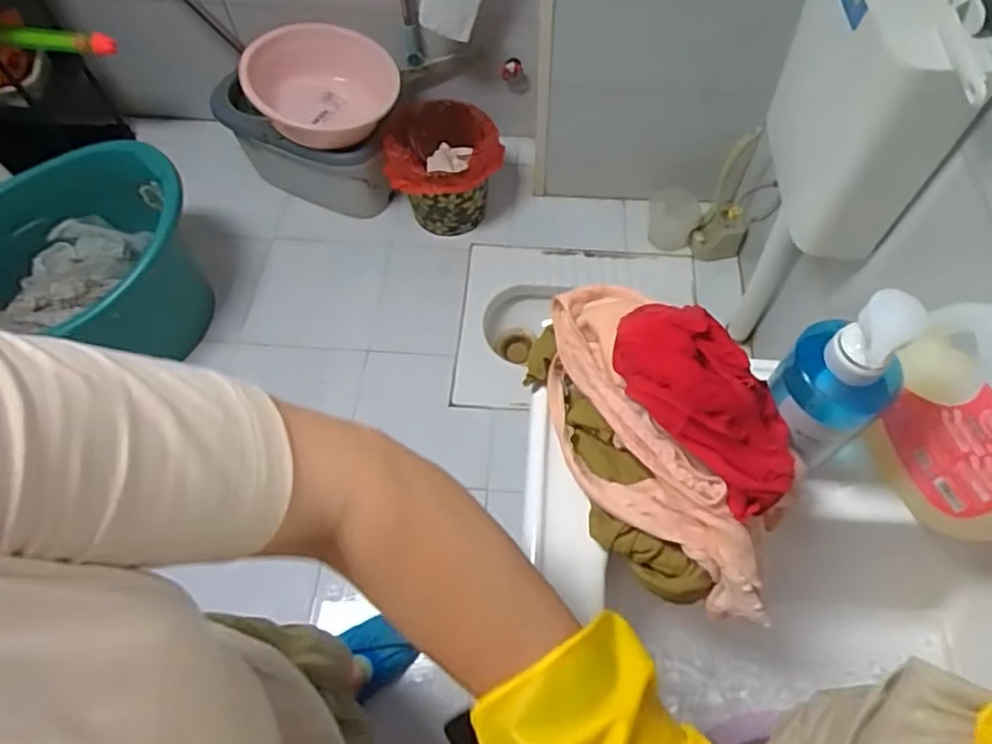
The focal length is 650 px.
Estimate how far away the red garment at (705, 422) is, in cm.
42.7
